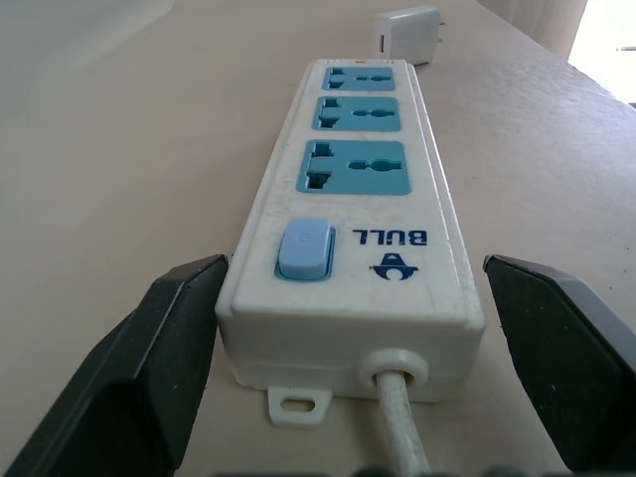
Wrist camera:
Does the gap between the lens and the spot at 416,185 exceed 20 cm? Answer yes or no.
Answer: No.
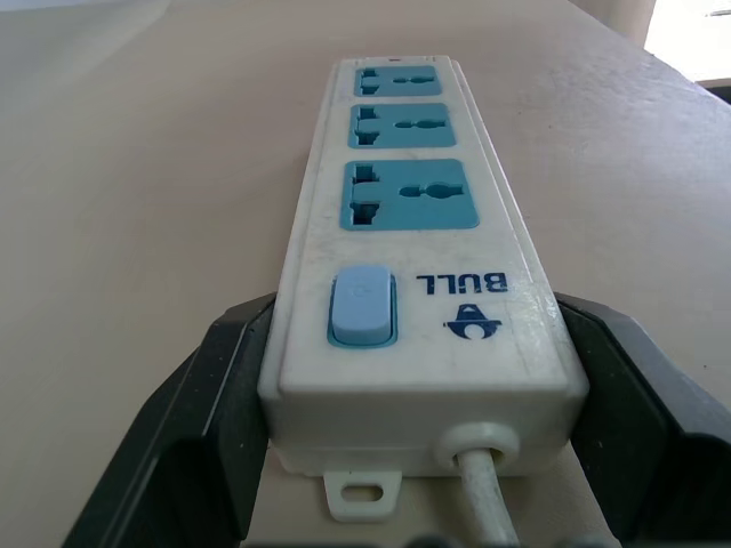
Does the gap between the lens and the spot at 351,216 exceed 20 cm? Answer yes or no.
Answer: No.
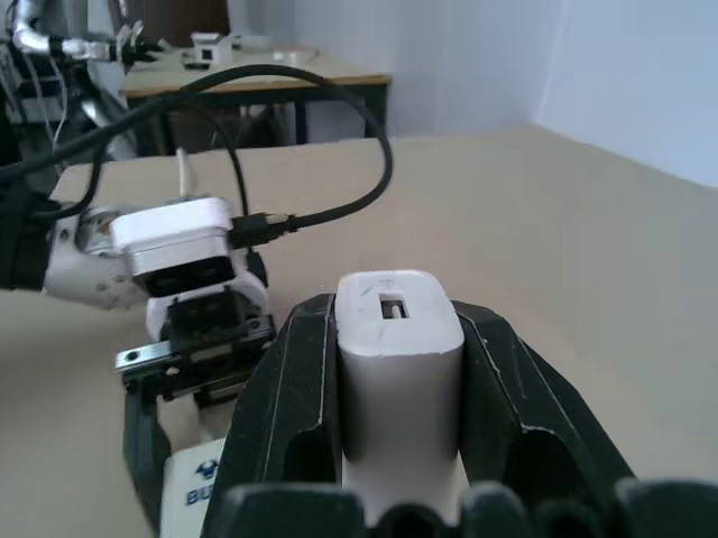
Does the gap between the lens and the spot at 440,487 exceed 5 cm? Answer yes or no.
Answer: Yes.
